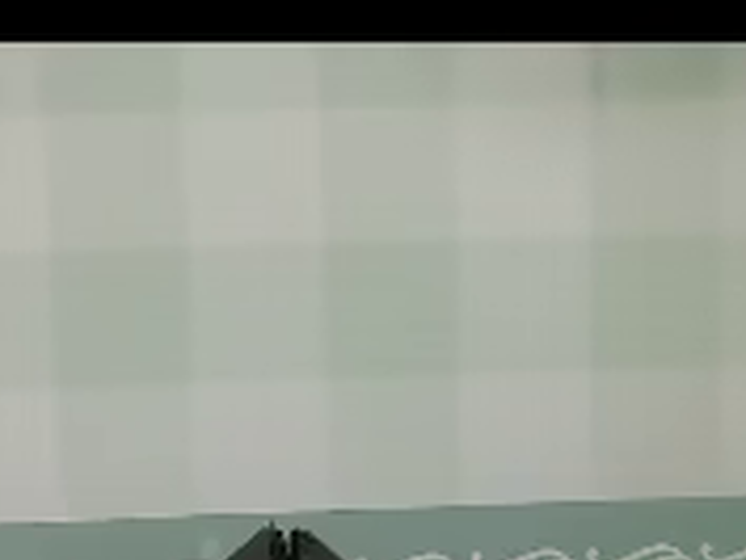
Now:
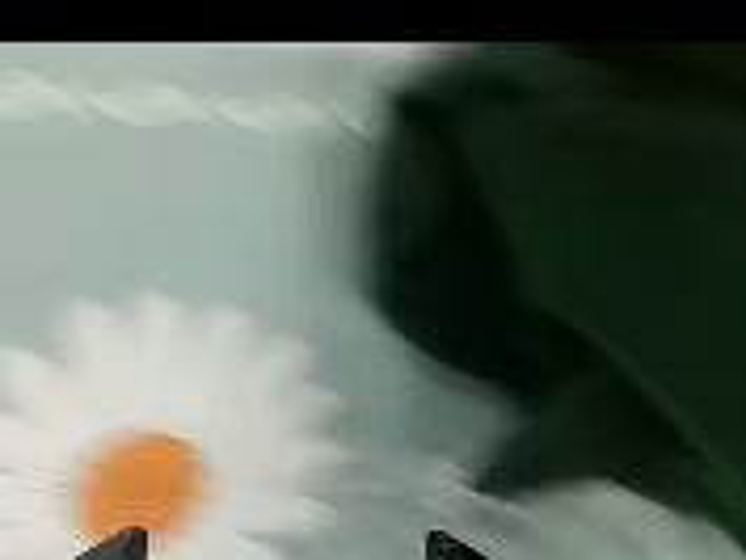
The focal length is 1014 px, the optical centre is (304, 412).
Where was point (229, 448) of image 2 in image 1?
out of view
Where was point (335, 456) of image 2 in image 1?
out of view
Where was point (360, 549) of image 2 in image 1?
out of view
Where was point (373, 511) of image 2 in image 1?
out of view
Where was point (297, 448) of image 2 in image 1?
out of view
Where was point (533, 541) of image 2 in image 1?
out of view
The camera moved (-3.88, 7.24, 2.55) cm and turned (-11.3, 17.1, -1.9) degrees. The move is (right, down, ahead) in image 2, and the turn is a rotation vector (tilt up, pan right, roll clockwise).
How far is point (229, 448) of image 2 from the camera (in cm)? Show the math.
Match in image 1: out of view, so can't triangulate
Depth ~ 30.7 cm
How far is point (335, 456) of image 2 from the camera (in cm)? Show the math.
Match in image 1: out of view, so can't triangulate
Depth ~ 32.0 cm
